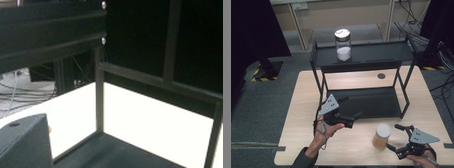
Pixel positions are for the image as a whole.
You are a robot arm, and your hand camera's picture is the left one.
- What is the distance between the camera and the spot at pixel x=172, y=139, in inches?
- 18.0in
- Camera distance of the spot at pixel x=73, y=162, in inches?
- 15.1in
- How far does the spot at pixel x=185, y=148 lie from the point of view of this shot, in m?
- 0.434m
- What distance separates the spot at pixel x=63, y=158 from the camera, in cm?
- 39.1cm
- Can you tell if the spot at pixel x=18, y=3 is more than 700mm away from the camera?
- yes
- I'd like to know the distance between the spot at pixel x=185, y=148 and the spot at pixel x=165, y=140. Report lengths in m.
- 0.038m
